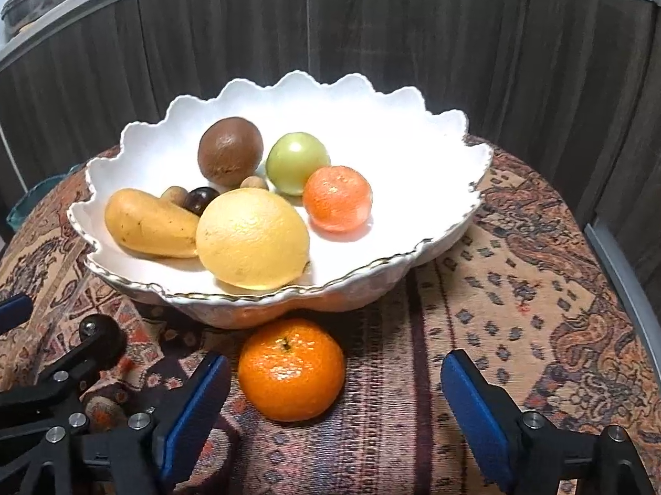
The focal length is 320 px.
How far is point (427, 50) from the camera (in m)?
0.53
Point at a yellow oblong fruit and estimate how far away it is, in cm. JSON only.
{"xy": [252, 239], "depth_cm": 15.0}
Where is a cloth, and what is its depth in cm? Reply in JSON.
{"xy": [375, 493], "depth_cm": 11.2}
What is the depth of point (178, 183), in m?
0.25
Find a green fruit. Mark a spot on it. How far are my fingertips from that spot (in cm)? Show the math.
Where the fingertips would meet: at (337, 355), depth ≈ 12.9 cm
Green fruit: at (296, 154), depth ≈ 21.3 cm
Forward = object depth - fingertip depth = 21.3 - 12.9 = 8.4 cm
Right of the fingertips ≈ -2.7 cm
Down from the fingertips ≈ -11.3 cm
Total distance = sqrt(forward^2 + right^2 + down^2) = sqrt(8.4^2 + (-2.7)^2 + (-11.3)^2) = 14.3 cm
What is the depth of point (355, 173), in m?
0.20
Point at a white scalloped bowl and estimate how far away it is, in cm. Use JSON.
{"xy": [422, 171], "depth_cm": 23.1}
